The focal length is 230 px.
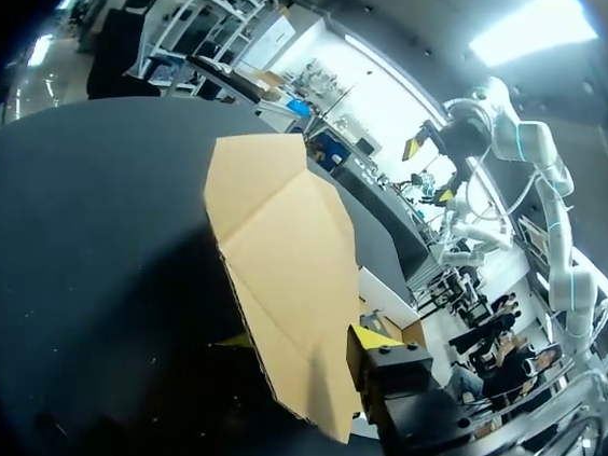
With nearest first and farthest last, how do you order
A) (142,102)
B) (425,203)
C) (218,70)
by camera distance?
(142,102) → (218,70) → (425,203)

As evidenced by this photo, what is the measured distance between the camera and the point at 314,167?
65.8 cm

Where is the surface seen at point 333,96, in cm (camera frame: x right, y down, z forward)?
(57.7, -269.6, 404.9)

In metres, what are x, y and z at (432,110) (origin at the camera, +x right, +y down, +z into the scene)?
(2.442, -2.339, 3.453)

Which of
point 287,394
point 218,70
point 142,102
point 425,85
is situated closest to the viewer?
point 287,394

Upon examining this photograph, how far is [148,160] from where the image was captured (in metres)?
0.216

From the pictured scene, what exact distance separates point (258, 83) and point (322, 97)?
3.549m

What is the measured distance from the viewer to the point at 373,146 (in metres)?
4.183

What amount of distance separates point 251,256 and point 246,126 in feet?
1.739

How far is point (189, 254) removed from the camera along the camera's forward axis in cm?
17.7

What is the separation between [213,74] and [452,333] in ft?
15.187

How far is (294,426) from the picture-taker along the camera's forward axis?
0.119 m

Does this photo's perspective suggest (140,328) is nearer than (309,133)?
Yes

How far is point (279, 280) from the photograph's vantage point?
0.104 meters

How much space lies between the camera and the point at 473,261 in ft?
4.686

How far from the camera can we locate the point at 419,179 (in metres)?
1.938

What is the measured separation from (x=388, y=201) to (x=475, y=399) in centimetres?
180.4

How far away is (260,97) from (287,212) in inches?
51.06

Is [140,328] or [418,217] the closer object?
[140,328]

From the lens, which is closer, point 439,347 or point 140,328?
point 140,328

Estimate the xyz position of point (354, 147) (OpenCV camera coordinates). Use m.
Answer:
(0.939, -1.553, 4.069)

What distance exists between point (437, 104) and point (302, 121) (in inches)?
105.36

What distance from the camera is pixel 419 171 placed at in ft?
13.788
